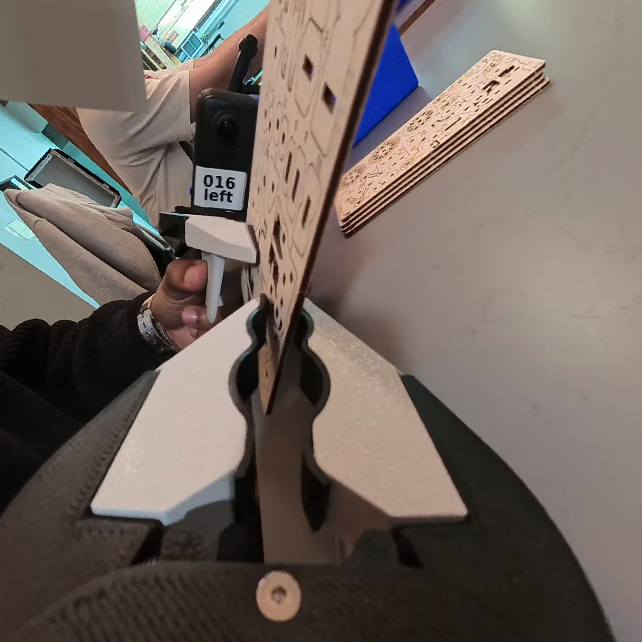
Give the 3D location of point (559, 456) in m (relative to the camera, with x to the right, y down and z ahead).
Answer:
(0.076, 0.044, 0.132)

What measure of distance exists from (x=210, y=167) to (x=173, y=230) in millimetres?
87

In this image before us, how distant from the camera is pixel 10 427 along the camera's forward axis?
0.934 feet

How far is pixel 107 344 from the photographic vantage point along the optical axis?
0.339m

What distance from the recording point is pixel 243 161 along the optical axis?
11.25 inches

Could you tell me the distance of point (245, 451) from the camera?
0.072 meters

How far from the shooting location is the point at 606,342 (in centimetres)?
14.7

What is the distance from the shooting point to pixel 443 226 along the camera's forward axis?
0.831 feet

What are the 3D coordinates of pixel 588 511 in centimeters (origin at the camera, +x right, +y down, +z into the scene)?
(7.6, 5.6, 11.9)

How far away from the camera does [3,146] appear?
13.892 feet

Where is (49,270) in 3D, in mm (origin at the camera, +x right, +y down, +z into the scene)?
(-2795, -510, 3614)

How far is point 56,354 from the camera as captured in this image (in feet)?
1.136

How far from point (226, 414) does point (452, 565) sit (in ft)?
0.158

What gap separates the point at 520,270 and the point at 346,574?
176mm

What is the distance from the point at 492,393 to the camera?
161 mm
